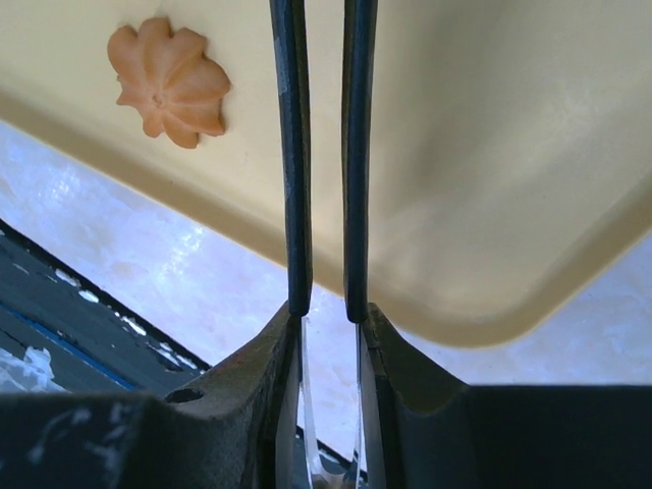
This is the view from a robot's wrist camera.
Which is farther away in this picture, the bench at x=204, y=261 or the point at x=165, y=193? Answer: bench at x=204, y=261
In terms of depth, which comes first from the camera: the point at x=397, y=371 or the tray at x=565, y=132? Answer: point at x=397, y=371
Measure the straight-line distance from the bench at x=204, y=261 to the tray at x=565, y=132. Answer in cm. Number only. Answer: 17.2
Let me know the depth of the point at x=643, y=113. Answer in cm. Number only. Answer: 12.9
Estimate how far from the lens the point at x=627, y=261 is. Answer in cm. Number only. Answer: 16.6
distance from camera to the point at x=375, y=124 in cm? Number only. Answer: 15.3
